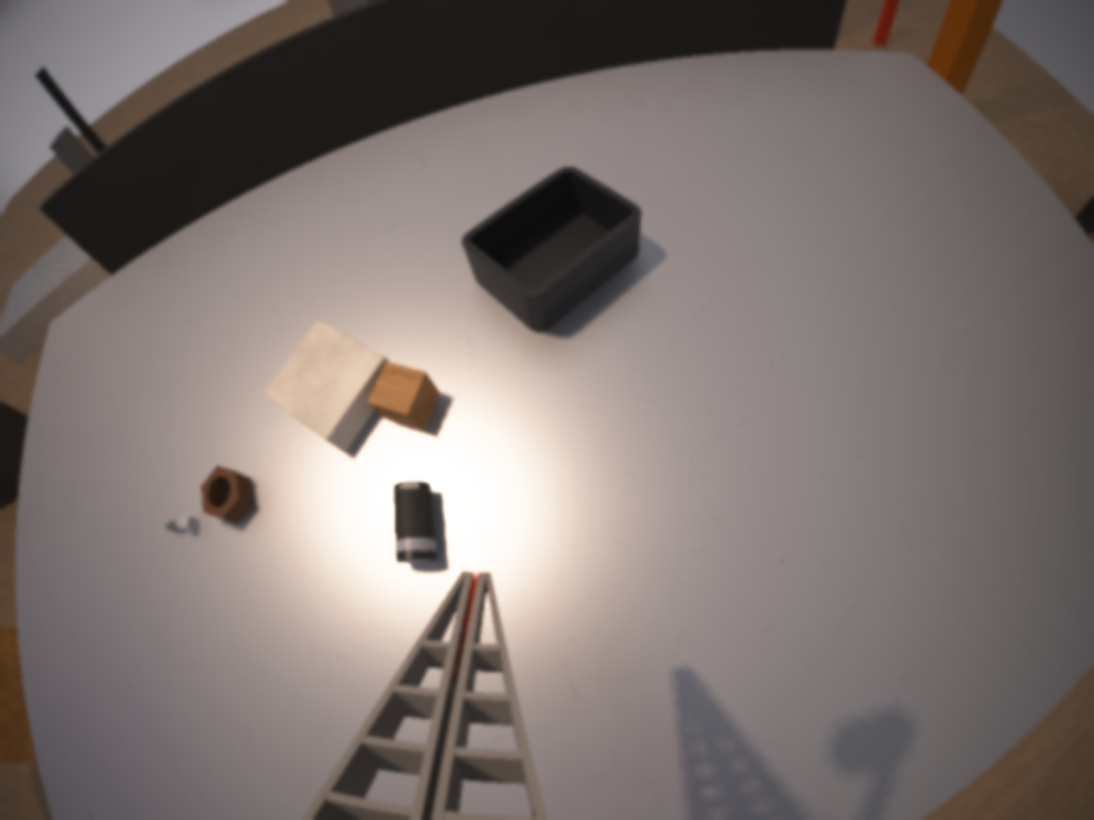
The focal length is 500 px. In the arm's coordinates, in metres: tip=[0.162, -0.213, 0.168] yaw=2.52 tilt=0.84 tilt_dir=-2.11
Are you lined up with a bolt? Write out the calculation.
Bolt: pixel (182, 526)
Spot straight below the gripper: (546, 595)
Gap right in the picture: about -0.290 m
Gap up in the picture: about 0.027 m
Picture right, in the arm's axes = (cos(yaw), sin(yaw)) = (cos(2.52), sin(2.52)) = (-0.813, 0.582)
Picture up, in the arm's axes = (-sin(yaw), cos(yaw)) = (-0.582, -0.813)
Move = gap right * picture right + gap up * picture up = -0.290 * (-0.813, 0.582) + 0.027 * (-0.582, -0.813) = (0.220, -0.191) m
Goal = tip + move = (0.162, -0.213) + (0.220, -0.191) = (0.382, -0.404) m
Length of the move = sqrt(0.220^2 + (-0.191)^2) = 0.291 m
Lined up (within 0.02 m)? 0.291 >= 0.02, so no
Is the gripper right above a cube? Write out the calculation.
Cube: pixel (404, 396)
Spot straight below the gripper: (546, 595)
Gap right in the picture: about -0.090 m
Gap up in the picture: about 0.122 m
Picture right, in the arm's axes = (cos(yaw), sin(yaw)) = (cos(2.52), sin(2.52)) = (-0.813, 0.582)
Picture up, in the arm's axes = (-sin(yaw), cos(yaw)) = (-0.582, -0.813)
Move = gap right * picture right + gap up * picture up = -0.090 * (-0.813, 0.582) + 0.122 * (-0.582, -0.813) = (0.002, -0.152) m
Goal = tip + move = (0.162, -0.213) + (0.002, -0.152) = (0.164, -0.365) m
Length of the move = sqrt(0.002^2 + (-0.152)^2) = 0.152 m
Lined up (within 0.02 m)? 0.152 >= 0.02, so no
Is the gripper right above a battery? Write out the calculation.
Battery: pixel (413, 522)
Spot straight below the gripper: (546, 595)
Gap right in the picture: about -0.079 m
Gap up in the picture: about 0.041 m
Picture right, in the arm's axes = (cos(yaw), sin(yaw)) = (cos(2.52), sin(2.52)) = (-0.813, 0.582)
Picture up, in the arm's axes = (-sin(yaw), cos(yaw)) = (-0.582, -0.813)
Move = gap right * picture right + gap up * picture up = -0.079 * (-0.813, 0.582) + 0.041 * (-0.582, -0.813) = (0.040, -0.079) m
Goal = tip + move = (0.162, -0.213) + (0.040, -0.079) = (0.202, -0.292) m
Length of the move = sqrt(0.040^2 + (-0.079)^2) = 0.089 m
Lined up (within 0.02 m)? 0.089 >= 0.02, so no
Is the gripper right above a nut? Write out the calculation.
Nut: pixel (219, 490)
Spot straight below the gripper: (546, 595)
Gap right in the picture: about -0.257 m
Gap up in the picture: about 0.060 m
Picture right, in the arm's axes = (cos(yaw), sin(yaw)) = (cos(2.52), sin(2.52)) = (-0.813, 0.582)
Picture up, in the arm's axes = (-sin(yaw), cos(yaw)) = (-0.582, -0.813)
Move = gap right * picture right + gap up * picture up = -0.257 * (-0.813, 0.582) + 0.060 * (-0.582, -0.813) = (0.174, -0.198) m
Goal = tip + move = (0.162, -0.213) + (0.174, -0.198) = (0.336, -0.411) m
Length of the move = sqrt(0.174^2 + (-0.198)^2) = 0.264 m
Lined up (within 0.02 m)? 0.264 >= 0.02, so no
